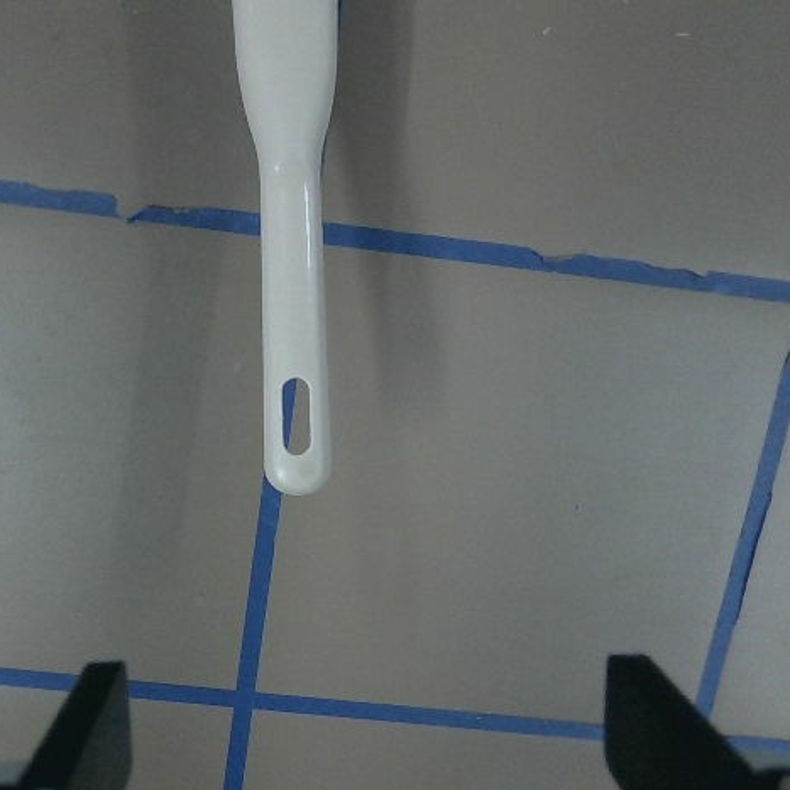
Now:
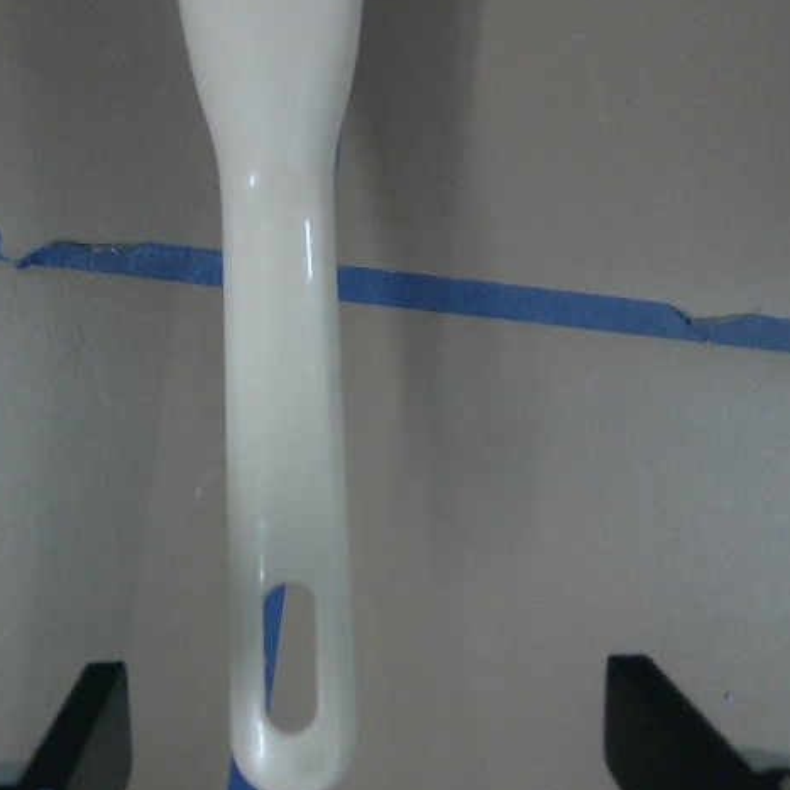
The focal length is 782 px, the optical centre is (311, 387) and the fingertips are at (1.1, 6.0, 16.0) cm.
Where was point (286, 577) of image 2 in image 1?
[294, 375]
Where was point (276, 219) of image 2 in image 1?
[290, 193]
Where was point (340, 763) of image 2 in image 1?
[323, 472]
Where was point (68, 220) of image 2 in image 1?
[159, 192]
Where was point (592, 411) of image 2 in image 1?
[483, 317]
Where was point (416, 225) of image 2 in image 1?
[372, 195]
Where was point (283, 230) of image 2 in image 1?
[293, 200]
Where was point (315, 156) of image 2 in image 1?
[311, 151]
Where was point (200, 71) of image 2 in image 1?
[246, 94]
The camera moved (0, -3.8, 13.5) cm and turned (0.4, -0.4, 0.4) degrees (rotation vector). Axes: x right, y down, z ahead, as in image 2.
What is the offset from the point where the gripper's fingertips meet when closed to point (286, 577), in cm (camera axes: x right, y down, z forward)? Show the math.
Same point in image 1: (294, 375)
Lens distortion: small
With the camera's turn undone = (294, 375) rotated by (-0.4, 0.4, -0.4) degrees = (299, 381)
Parallax in y = 381 - 577 = -196 px
Pixels from centre = 381 - 387 = -6 px
Depth = (focal length · move down - pixels from centre · move ahead) / parallax = (782 · (-3.8) - (-6) · 13.5) / (-196) = (-2971.6 - (-81)) / (-196) = -2890.6 / (-196) = 14.7 cm
Right of the camera = (x - centre x) · depth / focal length = (286 - 311) · 14.7 / 782 = -0.5 cm
Down from the camera = (y - centre y) · depth / focal length = (577 - 387) · 14.7 / 782 = 3.6 cm
Offset = (right, down, depth) - fingertips = (-0.5, 3.6, 14.7) - (1.1, 6.0, 16.0) = (-1.6, -2.4, -1.3) cm
Would closing now pinch that exact spot? no
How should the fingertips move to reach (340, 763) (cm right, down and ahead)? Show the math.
Same point in image 1: (323, 472)
Lens distortion: small
With the camera's turn undone = (323, 472) rotated by (-0.4, 0.4, -0.4) degrees = (329, 477)
Parallax in y = 477 - 763 = -286 px
Pixels from centre = 477 - 387 = 90 px
Depth = (focal length · move down - pixels from centre · move ahead) / parallax = (782 · (-3.8) - 90 · 13.5) / (-286) = (-2971.6 - 1215) / (-286) = -4186.6 / (-286) = 14.6 cm
Right of the camera = (x - centre x) · depth / focal length = (340 - 311) · 14.6 / 782 = 0.5 cm
Down from the camera = (y - centre y) · depth / focal length = (763 - 387) · 14.6 / 782 = 7.0 cm
Offset = (right, down, depth) - fingertips = (0.5, 7.0, 14.6) - (1.1, 6.0, 16.0) = (-0.6, 1.0, -1.4) cm
Would closing now pinch that exact spot? yes
